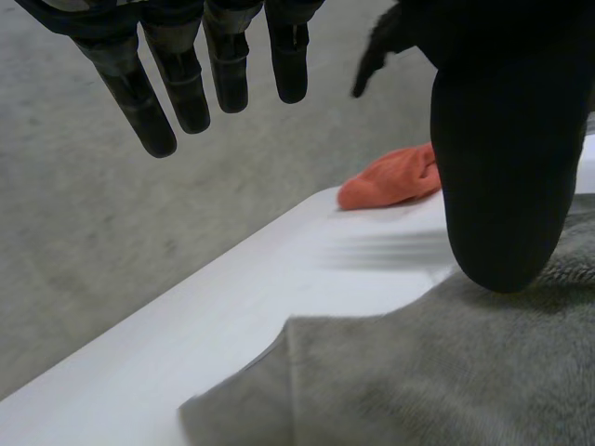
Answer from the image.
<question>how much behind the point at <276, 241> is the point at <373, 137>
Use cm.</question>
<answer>48.6 cm</answer>
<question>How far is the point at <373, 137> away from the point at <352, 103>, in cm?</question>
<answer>13.5 cm</answer>
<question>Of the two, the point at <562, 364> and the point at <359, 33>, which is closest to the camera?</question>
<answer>the point at <562, 364></answer>
